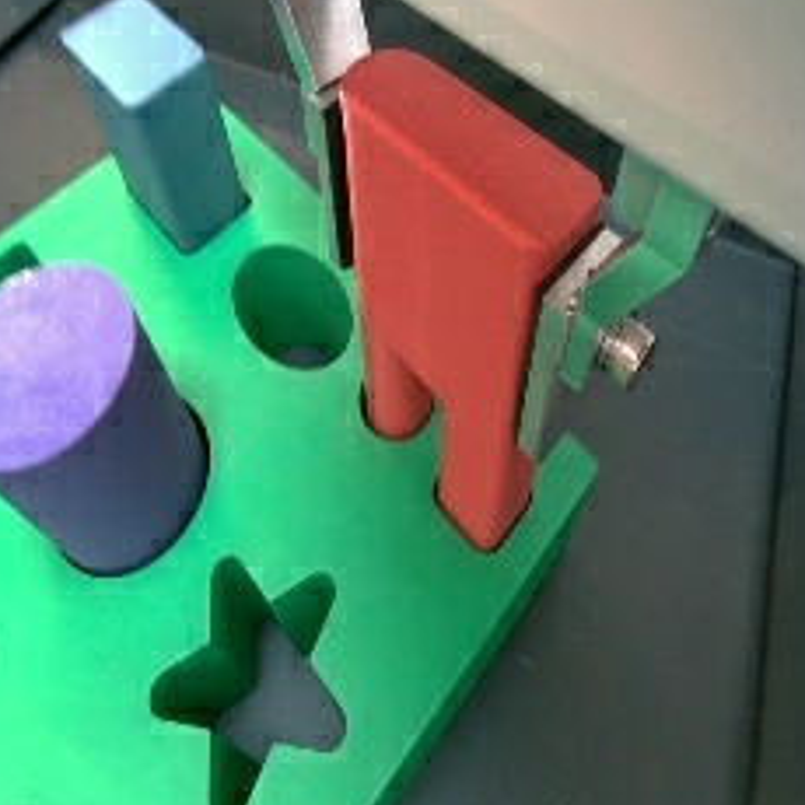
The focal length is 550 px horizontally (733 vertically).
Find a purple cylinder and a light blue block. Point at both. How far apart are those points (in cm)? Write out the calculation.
Purple cylinder: pixel (85, 435), depth ≈ 13.3 cm
Light blue block: pixel (148, 82), depth ≈ 18.7 cm
Gap across the image ≈ 9.2 cm
Depth gap = 18.7 - 13.3 = 5.4 cm
Straight-line distance = √(gap across the image² + depth gap²) = √(9.2² + 5.4²) = 10.7 cm
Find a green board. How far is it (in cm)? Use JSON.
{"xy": [106, 698], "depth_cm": 15.6}
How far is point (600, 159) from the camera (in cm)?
29.2
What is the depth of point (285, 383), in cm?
19.9
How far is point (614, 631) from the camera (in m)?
0.213
